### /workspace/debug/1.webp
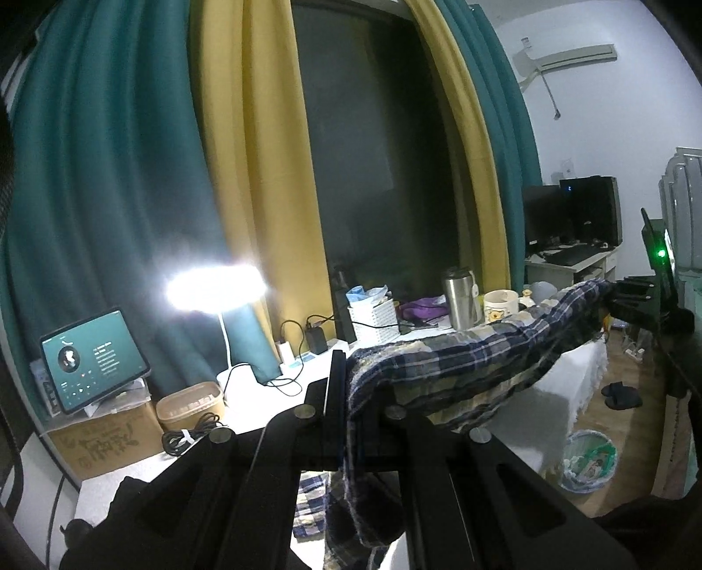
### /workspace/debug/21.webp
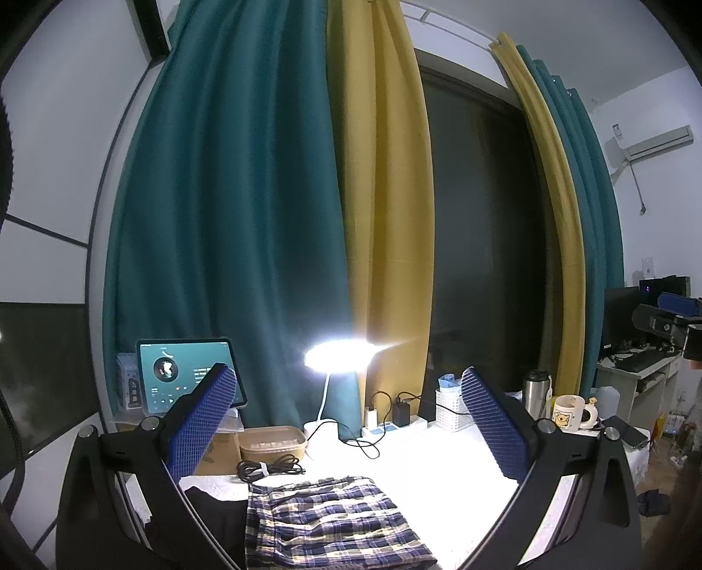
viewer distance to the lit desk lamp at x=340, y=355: 53.2 cm
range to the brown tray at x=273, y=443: 53.8 cm
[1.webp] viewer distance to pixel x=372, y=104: 81.5 cm
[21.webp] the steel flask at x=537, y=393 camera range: 55.8 cm
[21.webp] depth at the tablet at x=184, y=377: 48.6 cm
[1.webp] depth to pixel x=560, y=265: 100.5 cm
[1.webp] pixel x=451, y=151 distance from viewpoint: 89.4 cm
